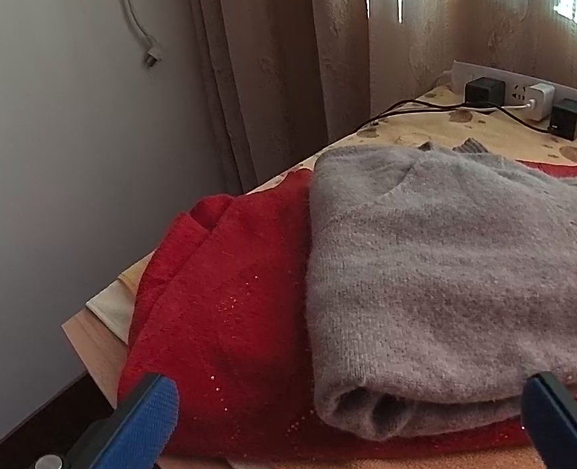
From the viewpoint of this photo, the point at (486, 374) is one hundred forty-six millimetres away.
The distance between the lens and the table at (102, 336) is two hundred eighty-five millimetres.
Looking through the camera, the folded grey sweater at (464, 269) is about one hundred seventy-six millimetres away.
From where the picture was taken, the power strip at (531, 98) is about four hundred forty-eight millimetres away.
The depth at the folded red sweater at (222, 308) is two hundred twenty-nine millimetres.
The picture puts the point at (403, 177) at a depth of two hundred fifty millimetres.
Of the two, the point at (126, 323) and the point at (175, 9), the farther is the point at (175, 9).
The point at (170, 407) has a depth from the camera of one hundred six millimetres.
